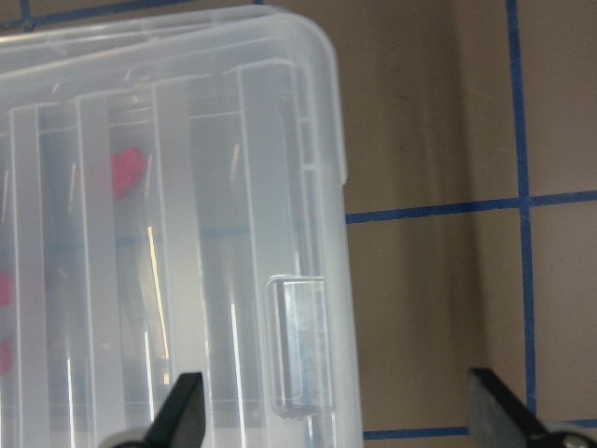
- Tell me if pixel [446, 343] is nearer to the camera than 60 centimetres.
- Yes
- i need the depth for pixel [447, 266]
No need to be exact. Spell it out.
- Forty-four centimetres
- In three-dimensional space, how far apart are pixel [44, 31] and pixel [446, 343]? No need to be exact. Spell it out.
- Fifty-three centimetres
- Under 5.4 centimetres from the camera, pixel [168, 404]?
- No
